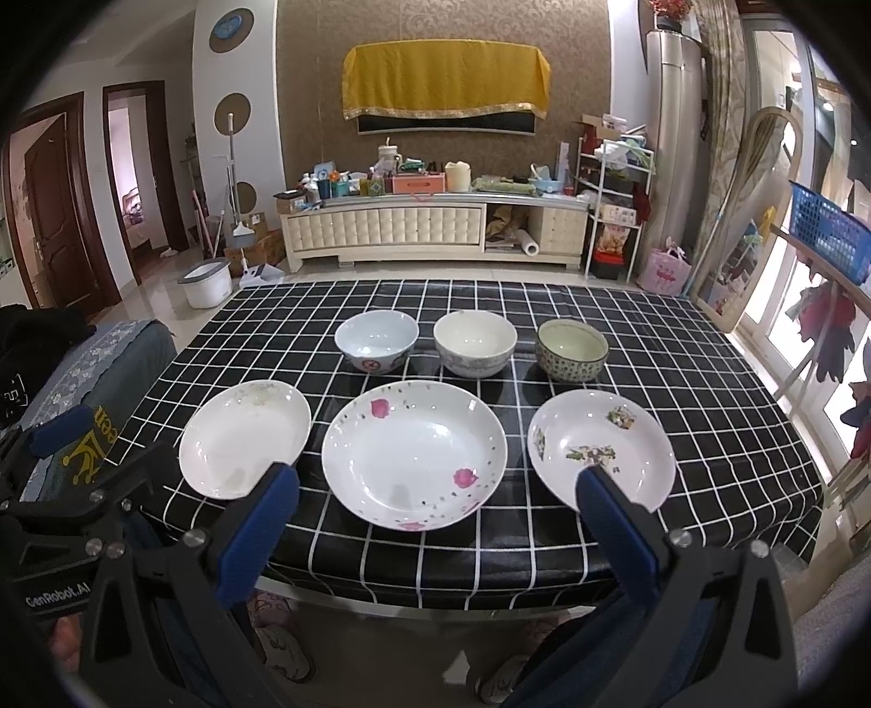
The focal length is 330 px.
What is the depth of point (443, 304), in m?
0.600
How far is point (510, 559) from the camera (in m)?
0.256
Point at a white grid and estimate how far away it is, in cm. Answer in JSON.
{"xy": [424, 568], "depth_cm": 25.2}
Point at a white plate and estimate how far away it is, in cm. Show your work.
Position in the image: (412, 456)
Endpoints: (321, 455), (506, 455)
Size in pixels = 506 - 321 = 185 px
Actual size: about 18.2 cm
Distance = focal length * actual size / size in pixels = 330 * 18.2 / 185 = 32.5 cm
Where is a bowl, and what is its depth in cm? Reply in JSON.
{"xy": [476, 342], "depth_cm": 47.3}
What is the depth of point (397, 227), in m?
1.652
